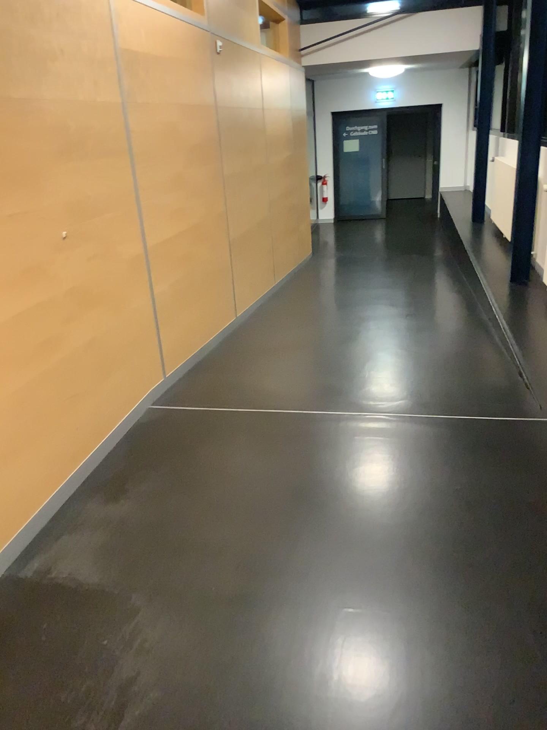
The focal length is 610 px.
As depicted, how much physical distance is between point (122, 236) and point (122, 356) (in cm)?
60

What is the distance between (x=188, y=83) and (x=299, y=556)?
3184 millimetres

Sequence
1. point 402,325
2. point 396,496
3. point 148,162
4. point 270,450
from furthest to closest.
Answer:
point 402,325
point 148,162
point 270,450
point 396,496

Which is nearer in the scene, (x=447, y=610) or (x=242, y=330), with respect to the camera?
(x=447, y=610)

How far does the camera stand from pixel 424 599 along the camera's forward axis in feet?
6.14

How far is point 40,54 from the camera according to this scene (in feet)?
7.62

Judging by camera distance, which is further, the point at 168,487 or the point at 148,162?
the point at 148,162

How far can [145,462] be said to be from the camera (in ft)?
9.12

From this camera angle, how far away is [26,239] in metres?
2.24

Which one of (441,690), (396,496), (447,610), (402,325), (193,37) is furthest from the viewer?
(402,325)

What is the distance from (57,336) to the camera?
2473mm

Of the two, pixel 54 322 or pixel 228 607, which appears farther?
pixel 54 322

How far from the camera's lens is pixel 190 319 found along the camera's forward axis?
4137mm

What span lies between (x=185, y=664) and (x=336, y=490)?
3.18 feet

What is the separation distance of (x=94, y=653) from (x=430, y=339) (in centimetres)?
306

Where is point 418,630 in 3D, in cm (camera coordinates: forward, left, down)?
(176, -43, 79)

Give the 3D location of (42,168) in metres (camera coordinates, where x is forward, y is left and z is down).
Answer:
(2.35, 0.89, -0.73)

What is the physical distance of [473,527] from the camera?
2.17 m

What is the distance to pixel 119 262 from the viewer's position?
3031 millimetres

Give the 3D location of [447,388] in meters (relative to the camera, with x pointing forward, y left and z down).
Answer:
(3.34, -0.97, 0.17)

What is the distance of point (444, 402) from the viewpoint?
10.4 ft

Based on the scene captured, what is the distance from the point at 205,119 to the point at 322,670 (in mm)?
3857

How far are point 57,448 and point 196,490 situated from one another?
602 mm
